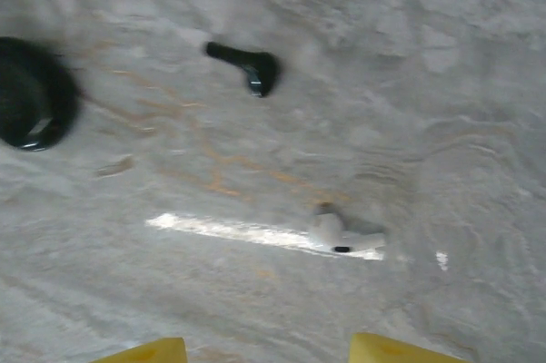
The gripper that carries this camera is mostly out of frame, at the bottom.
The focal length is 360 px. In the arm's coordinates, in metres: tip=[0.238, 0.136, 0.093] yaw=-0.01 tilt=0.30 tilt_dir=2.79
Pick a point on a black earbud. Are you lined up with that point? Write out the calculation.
Black earbud: at (245, 66)
Where the gripper would land: (312, 239)
Gap right in the picture: about -0.024 m
Gap up in the picture: about 0.074 m
Picture right, in the arm's axes = (cos(yaw), sin(yaw)) = (cos(-0.01), sin(-0.01)) = (1.000, -0.010)
Picture up, in the arm's axes = (-sin(yaw), cos(yaw)) = (0.010, 1.000)
Move = gap right * picture right + gap up * picture up = -0.024 * (1.000, -0.010) + 0.074 * (0.010, 1.000) = (-0.023, 0.074) m
New position = tip + move = (0.238, 0.136) + (-0.023, 0.074) = (0.215, 0.210) m
Distance to move = sqrt((-0.023)^2 + 0.074^2) = 0.077 m
Lined up (within 0.02 m)? 0.077 >= 0.02, so no
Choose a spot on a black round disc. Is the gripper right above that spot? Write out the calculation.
Black round disc: at (21, 90)
Where the gripper would land: (312, 239)
Gap right in the picture: about -0.123 m
Gap up in the picture: about 0.068 m
Picture right, in the arm's axes = (cos(yaw), sin(yaw)) = (cos(-0.01), sin(-0.01)) = (1.000, -0.010)
Picture up, in the arm's axes = (-sin(yaw), cos(yaw)) = (0.010, 1.000)
Move = gap right * picture right + gap up * picture up = -0.123 * (1.000, -0.010) + 0.068 * (0.010, 1.000) = (-0.122, 0.069) m
New position = tip + move = (0.238, 0.136) + (-0.122, 0.069) = (0.116, 0.205) m
Distance to move = sqrt((-0.122)^2 + 0.069^2) = 0.140 m
Lined up (within 0.02 m)? 0.140 >= 0.02, so no
